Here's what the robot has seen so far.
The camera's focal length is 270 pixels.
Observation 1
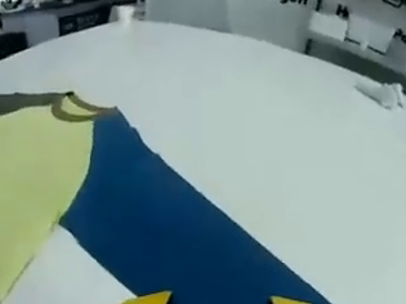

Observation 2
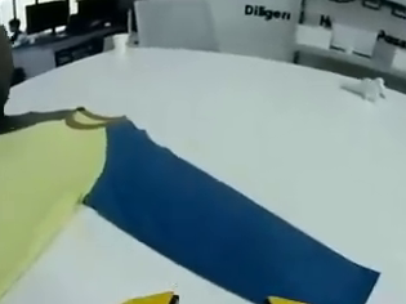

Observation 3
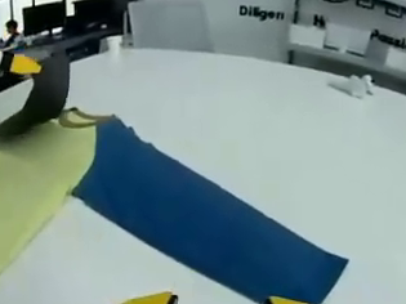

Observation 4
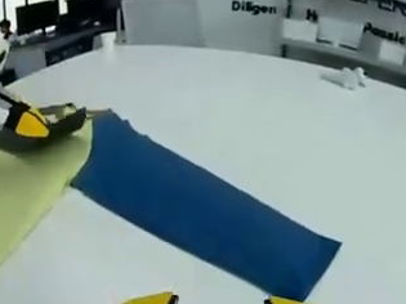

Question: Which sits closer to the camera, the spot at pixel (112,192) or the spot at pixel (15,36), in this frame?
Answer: The spot at pixel (112,192)

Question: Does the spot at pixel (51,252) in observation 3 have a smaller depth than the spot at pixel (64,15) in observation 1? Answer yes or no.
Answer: Yes

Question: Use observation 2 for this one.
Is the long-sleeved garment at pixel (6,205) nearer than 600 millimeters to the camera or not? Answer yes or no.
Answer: Yes

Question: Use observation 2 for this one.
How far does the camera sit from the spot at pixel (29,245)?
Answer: 227 millimeters

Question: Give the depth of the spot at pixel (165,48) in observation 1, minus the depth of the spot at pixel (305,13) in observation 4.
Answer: -1462 millimeters

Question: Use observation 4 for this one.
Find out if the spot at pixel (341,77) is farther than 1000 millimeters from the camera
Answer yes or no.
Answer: No

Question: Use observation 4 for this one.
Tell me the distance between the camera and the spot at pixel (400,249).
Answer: 227 millimeters

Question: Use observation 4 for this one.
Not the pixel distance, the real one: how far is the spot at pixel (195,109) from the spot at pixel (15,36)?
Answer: 3064 millimeters

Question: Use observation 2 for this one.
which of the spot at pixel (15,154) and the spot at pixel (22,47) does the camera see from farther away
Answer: The spot at pixel (22,47)

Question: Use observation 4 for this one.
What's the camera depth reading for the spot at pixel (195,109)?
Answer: 524 millimeters

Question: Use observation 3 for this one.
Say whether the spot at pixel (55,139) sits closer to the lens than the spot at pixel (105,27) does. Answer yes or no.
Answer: Yes

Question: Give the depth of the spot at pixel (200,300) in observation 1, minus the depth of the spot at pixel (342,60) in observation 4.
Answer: -1976 millimeters

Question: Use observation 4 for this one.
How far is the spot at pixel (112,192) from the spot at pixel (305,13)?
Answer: 2557 millimeters

